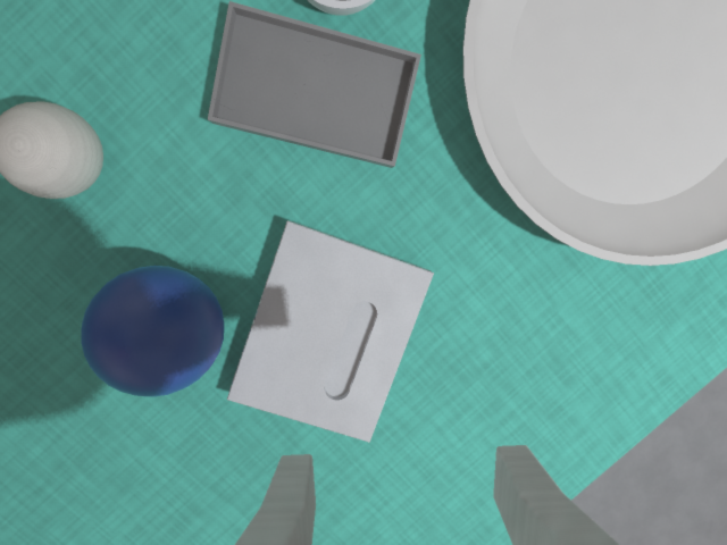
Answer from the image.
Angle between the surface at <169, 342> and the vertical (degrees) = 60
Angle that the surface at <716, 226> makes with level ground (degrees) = 42
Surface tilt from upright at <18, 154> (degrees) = 79
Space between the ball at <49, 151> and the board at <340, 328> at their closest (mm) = 84
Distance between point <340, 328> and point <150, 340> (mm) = 85
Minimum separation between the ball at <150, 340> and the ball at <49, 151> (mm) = 40
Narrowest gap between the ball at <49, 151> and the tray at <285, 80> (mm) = 47
